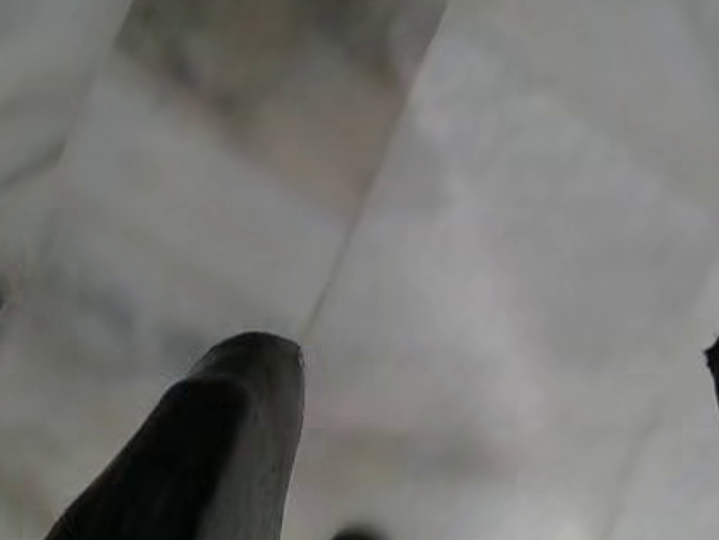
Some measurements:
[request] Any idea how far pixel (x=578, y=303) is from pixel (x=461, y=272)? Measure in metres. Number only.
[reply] 0.114
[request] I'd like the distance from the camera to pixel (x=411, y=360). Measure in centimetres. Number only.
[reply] 65.5
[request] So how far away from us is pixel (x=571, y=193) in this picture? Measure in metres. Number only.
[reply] 0.645
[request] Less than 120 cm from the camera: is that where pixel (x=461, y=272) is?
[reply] yes
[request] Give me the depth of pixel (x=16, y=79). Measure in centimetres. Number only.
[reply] 85.5
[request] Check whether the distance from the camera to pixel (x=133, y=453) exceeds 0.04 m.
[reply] yes
